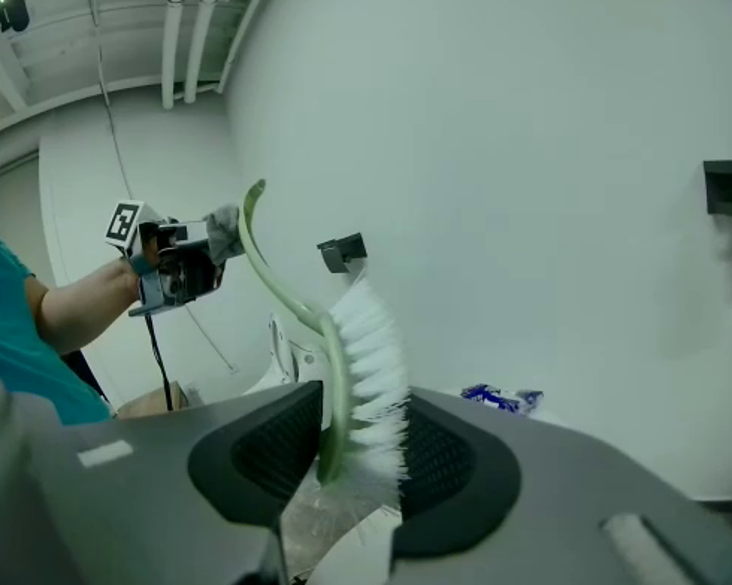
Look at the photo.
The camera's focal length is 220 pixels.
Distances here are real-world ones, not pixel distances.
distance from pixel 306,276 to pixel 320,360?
Approx. 47.0 centimeters
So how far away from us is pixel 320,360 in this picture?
Approx. 114.0 centimeters
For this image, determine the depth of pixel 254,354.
Approx. 161.7 centimeters
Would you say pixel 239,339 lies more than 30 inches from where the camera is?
Yes
